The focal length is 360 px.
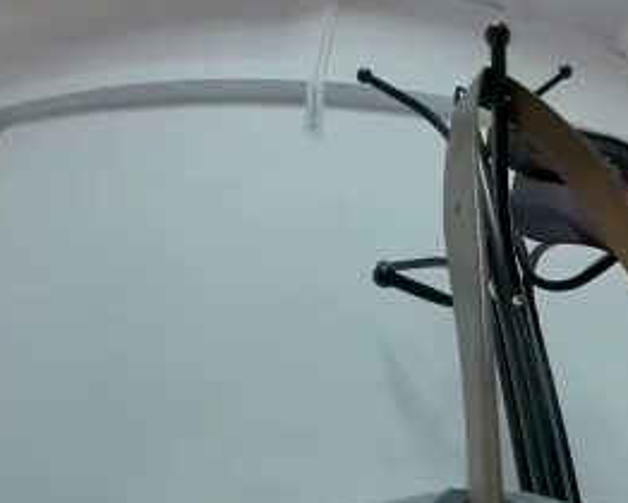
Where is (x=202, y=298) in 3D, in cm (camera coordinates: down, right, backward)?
(7.9, -20.2, -69.4)

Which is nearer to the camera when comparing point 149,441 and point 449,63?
point 149,441

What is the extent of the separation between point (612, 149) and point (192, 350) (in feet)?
2.153

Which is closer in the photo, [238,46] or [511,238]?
[511,238]

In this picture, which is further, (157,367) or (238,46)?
(238,46)

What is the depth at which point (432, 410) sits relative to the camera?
0.520m

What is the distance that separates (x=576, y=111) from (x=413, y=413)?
3.851ft

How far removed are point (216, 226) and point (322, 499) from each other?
55.0 cm

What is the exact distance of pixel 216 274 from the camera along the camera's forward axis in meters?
0.722

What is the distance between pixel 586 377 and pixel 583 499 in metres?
0.235

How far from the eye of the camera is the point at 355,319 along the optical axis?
25.04 inches

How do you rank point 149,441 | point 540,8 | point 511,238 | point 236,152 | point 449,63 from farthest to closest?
point 540,8 > point 449,63 > point 236,152 > point 149,441 > point 511,238

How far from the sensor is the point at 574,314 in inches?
23.37

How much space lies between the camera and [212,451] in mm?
532

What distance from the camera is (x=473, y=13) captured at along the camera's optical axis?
145.5cm

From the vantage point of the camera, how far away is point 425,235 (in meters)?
0.736

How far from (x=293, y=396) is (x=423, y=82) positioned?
3.091ft

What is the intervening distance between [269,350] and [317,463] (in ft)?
0.658

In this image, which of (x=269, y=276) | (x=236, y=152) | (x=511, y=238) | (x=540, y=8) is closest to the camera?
(x=511, y=238)

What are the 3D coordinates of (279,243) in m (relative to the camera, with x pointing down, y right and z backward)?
(-0.016, -0.067, -0.753)

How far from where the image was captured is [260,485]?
0.493 m

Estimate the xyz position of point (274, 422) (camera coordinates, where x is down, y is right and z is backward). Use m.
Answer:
(0.257, -0.074, -0.547)

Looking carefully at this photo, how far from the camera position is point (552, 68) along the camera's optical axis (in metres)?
1.208
